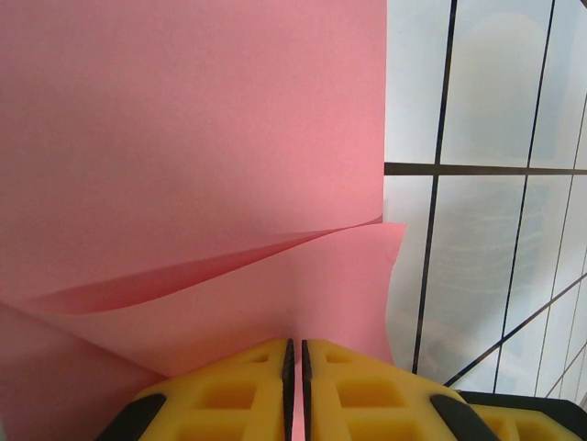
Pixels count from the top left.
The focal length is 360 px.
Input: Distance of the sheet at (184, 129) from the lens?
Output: Looks like 68 millimeters.
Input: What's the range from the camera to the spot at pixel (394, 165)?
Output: I'd estimate 114 millimeters.
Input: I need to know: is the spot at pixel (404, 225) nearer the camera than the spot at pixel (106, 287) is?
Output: nope
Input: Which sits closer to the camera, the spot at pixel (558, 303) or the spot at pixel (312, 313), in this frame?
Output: Looks like the spot at pixel (312, 313).
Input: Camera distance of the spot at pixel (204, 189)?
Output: 73 millimeters, roughly.
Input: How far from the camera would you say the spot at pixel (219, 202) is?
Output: The spot at pixel (219, 202) sits about 75 millimeters away.
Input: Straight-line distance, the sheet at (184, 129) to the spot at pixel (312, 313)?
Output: Approximately 58 millimeters.
